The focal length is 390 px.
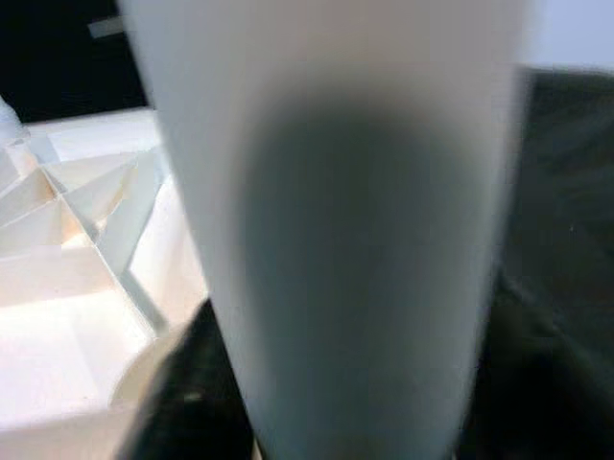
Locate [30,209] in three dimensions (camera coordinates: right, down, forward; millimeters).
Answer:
(-217, -13, 298)

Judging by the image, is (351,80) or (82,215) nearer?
(351,80)

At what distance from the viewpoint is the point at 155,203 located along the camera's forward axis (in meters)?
0.312

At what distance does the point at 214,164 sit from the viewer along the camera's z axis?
4.9 cm

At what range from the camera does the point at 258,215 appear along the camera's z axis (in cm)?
4.9

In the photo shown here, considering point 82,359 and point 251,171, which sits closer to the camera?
point 251,171

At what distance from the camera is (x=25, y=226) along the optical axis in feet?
0.870

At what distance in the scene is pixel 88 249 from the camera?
247 millimetres

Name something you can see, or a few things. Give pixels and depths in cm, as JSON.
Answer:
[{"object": "white leg", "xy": [336, 221], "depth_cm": 4.7}]

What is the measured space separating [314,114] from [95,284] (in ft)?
0.721

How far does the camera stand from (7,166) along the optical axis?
14.65 inches

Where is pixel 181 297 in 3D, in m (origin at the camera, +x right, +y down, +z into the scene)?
(-0.068, 0.039, 0.207)

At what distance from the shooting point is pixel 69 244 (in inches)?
10.24

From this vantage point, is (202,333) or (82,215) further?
(82,215)

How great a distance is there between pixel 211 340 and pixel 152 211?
0.862ft

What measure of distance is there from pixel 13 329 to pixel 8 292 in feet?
0.088

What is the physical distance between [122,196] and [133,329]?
163 millimetres

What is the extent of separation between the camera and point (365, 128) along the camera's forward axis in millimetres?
43
